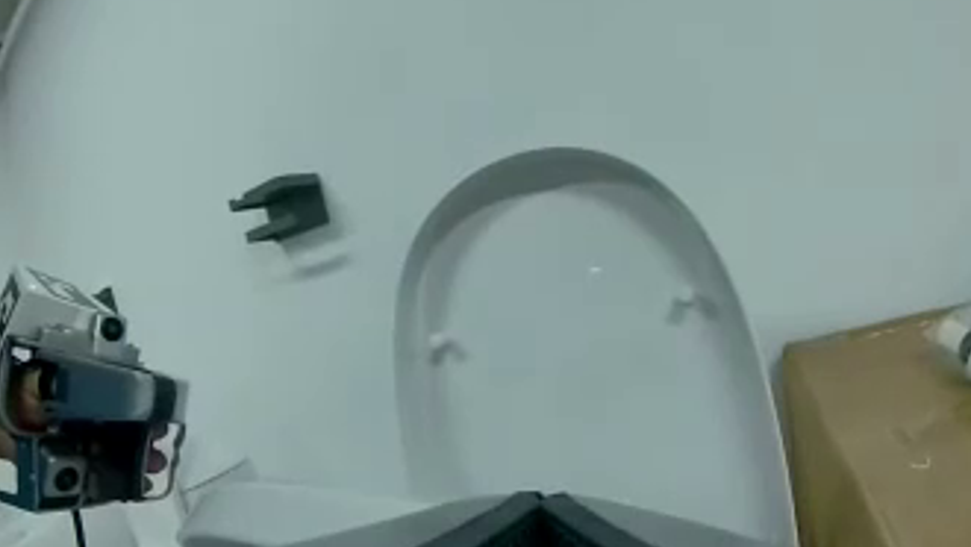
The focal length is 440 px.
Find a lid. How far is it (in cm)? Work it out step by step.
Pixel: (566, 342)
Edge pixels: (394, 309), (756, 355)
Size in pixels = √((756 - 394)² + (355 - 309)²) = 365 px
True size ≈ 36.5 cm
Distance from the camera = focal length × true size / size in pixels = 440 × 36.5 / 365 = 44.0 cm
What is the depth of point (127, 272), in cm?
104.6
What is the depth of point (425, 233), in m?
0.454
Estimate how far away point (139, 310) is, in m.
1.060
